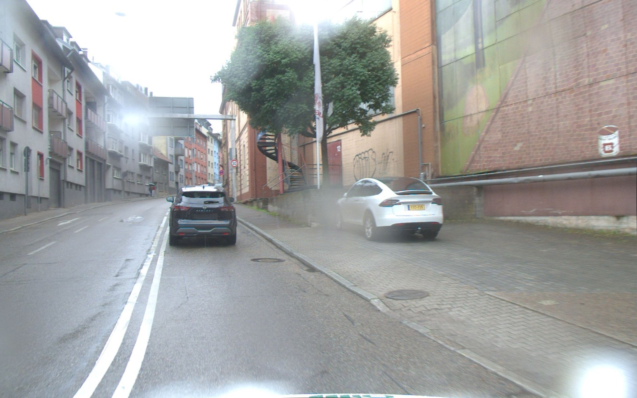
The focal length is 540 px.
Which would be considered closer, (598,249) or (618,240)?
(598,249)

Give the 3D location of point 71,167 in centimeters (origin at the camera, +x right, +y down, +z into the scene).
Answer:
(-2003, -213, 4252)

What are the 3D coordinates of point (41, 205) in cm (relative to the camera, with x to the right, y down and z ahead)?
(-1654, 54, 3141)

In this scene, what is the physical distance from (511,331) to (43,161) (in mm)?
33487

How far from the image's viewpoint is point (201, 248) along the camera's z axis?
15052mm

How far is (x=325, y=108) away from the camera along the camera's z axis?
2297 cm

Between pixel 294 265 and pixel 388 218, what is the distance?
10.4 feet

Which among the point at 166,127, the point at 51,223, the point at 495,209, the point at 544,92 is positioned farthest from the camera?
the point at 166,127

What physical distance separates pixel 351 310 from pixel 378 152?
20.7 meters

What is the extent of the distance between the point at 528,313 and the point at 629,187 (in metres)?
10.6

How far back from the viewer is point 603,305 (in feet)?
24.7

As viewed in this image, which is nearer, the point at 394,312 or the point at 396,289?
the point at 394,312

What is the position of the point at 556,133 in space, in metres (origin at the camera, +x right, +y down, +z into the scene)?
(7.86, -2.02, 18.08)

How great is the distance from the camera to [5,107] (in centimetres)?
2654

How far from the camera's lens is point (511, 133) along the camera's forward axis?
65.3 feet

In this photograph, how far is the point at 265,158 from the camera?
36430mm

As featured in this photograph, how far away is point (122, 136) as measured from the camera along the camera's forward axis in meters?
63.5

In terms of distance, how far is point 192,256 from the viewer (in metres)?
13.7

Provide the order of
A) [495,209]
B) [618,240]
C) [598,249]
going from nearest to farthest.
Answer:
[598,249] → [618,240] → [495,209]

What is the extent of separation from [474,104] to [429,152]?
3176 mm

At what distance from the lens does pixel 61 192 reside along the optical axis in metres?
38.7

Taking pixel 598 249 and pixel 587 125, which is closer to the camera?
pixel 598 249

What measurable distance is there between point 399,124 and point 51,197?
23.2 meters
